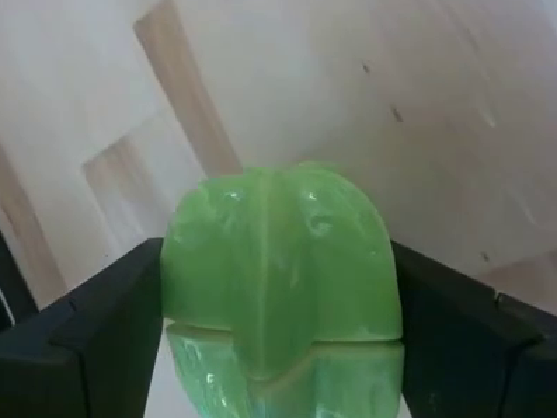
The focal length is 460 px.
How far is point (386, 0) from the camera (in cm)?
10.3
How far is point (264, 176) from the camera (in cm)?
8.7
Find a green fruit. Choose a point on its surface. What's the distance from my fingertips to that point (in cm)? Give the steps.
Where the fingertips would meet: at (266, 253), depth ≈ 10.9 cm
Green fruit: at (279, 270), depth ≈ 8.0 cm
Forward = object depth - fingertip depth = 8.0 - 10.9 = -2.9 cm
Right of the fingertips ≈ 0.0 cm
Down from the fingertips ≈ -0.2 cm
Total distance = √(forward² + right² + down²) = √((-2.9)² + 0.0² + (-0.2)²) = 2.9 cm
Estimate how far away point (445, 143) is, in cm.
10.3
